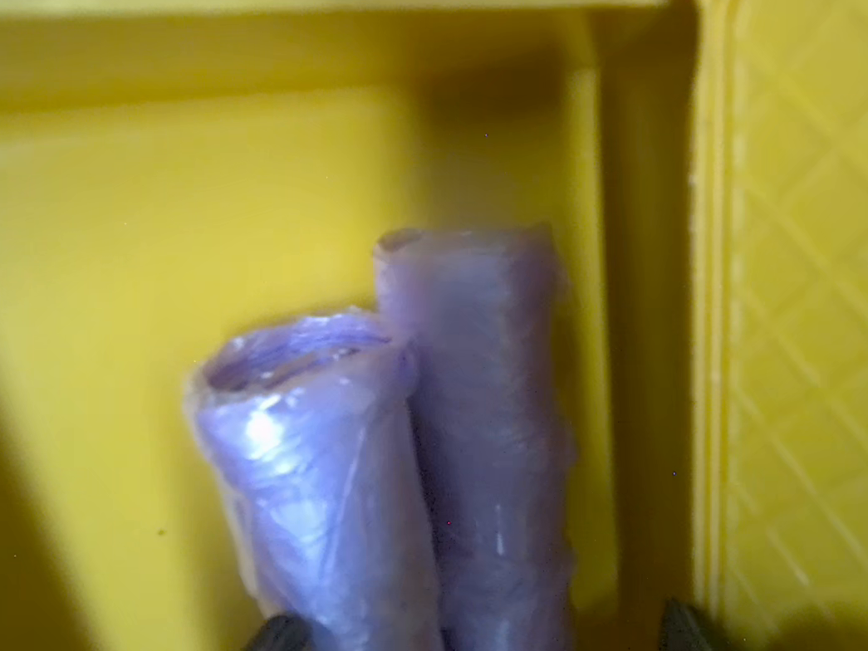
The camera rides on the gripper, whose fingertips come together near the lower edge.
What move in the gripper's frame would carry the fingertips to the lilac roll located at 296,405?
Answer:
0.027 m left, 0.040 m up and 0.008 m forward
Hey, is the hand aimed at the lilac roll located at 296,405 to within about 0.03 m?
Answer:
Nope
